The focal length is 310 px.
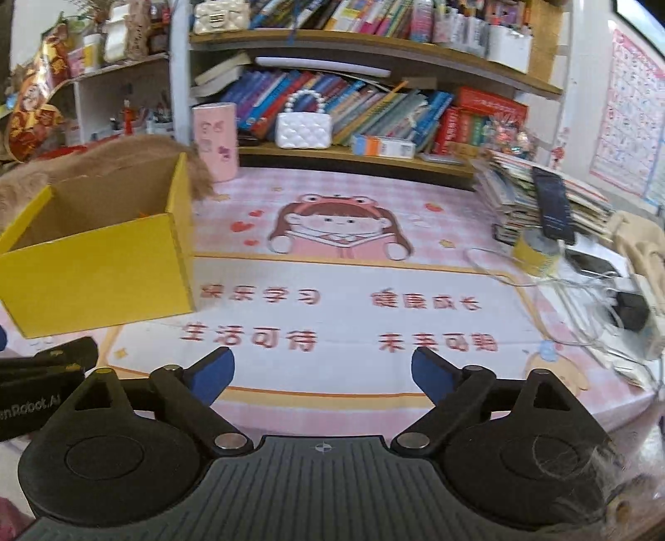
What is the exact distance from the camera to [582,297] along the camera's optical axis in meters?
0.359

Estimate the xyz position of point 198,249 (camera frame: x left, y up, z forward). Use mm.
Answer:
(169, 37, 404)

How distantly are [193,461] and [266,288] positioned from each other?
12.08 inches

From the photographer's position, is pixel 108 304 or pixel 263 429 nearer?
pixel 263 429

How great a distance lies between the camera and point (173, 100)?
58.3 centimetres

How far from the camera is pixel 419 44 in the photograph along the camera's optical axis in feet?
1.661

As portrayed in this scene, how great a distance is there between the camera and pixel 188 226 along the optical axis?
1.207 ft

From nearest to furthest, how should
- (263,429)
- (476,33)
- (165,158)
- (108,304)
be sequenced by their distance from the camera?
1. (263,429)
2. (108,304)
3. (165,158)
4. (476,33)

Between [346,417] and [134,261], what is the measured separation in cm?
23.1

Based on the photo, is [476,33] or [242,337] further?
[476,33]

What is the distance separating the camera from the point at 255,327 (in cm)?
30.3

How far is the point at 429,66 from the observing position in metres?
0.655

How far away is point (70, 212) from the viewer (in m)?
0.362

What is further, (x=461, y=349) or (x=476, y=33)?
(x=476, y=33)

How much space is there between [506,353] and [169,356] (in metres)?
0.347

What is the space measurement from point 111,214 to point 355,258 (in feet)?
1.246

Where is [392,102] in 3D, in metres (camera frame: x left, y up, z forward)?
(-0.169, 0.421, 0.653)

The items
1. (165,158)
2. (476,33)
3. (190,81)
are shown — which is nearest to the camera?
(165,158)

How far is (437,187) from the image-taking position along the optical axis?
26.14 inches

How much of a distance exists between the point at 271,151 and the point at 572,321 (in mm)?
685

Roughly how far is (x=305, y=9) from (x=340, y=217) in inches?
20.45

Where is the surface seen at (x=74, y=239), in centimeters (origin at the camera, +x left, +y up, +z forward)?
(22.0, 3.3, 21.1)

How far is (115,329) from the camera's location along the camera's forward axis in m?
0.279
